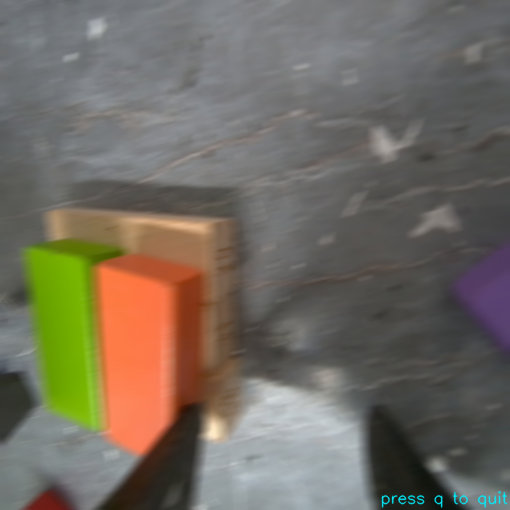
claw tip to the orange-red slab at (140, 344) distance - 5 cm
